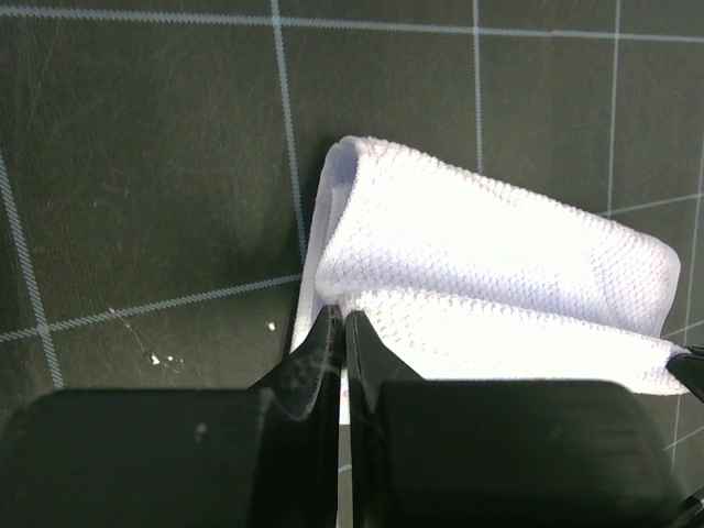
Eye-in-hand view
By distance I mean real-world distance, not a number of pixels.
**Pixel (664,223) from pixel (248,198), distance? Round it.**
About 12 inches

**I need to know which is nearer the camera, pixel (451,85) or pixel (369,160).**
Pixel (369,160)

**what depth is pixel (664,223) at
Round it.**
About 12 inches

**Depth check: is pixel (69,197) in front of pixel (248,198) from the camera's point of view? (Y/N)**
Y

**Can you estimate how far pixel (369,160) is from pixel (143,321)? Round it.**
About 4 inches

**Checking: how far is pixel (118,111) from my camera right now? Round it.**
About 6 inches

